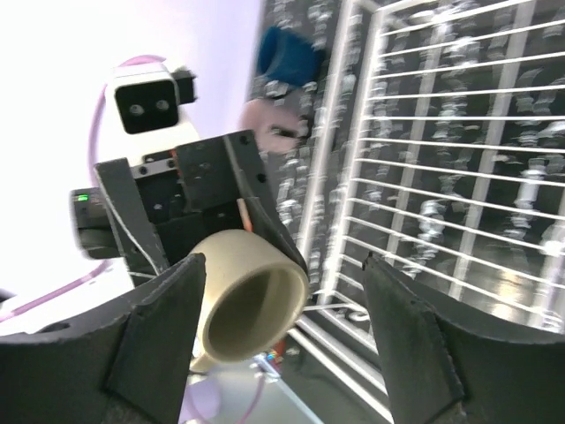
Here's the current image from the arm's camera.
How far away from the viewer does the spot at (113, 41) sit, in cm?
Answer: 67.8 cm
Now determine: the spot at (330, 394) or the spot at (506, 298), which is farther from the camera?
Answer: the spot at (330, 394)
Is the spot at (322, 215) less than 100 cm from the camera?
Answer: yes
